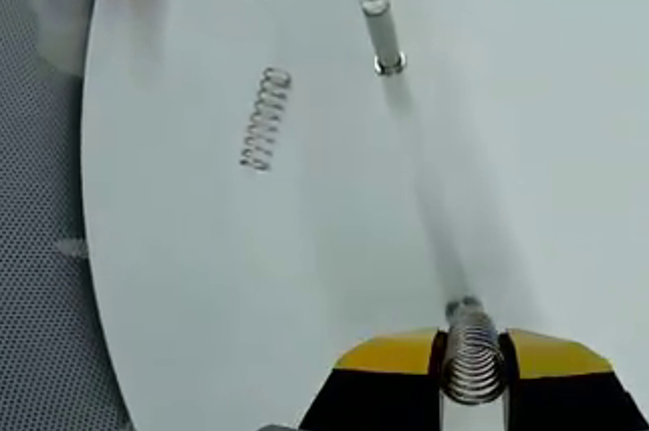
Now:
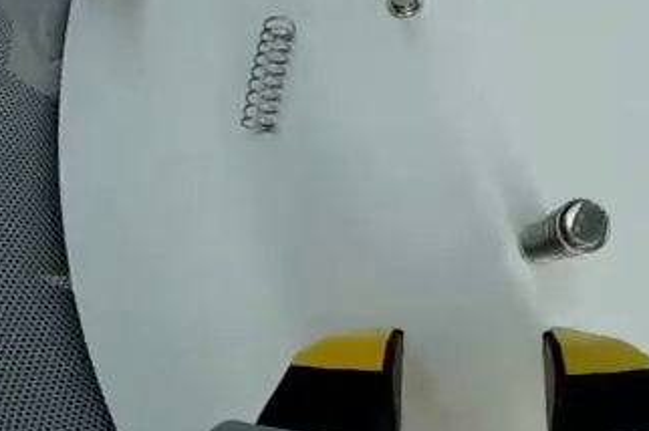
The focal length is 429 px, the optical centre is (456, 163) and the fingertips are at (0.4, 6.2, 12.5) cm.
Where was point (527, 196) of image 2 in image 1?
[496, 239]
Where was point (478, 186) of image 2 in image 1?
[452, 227]
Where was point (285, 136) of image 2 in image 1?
[280, 171]
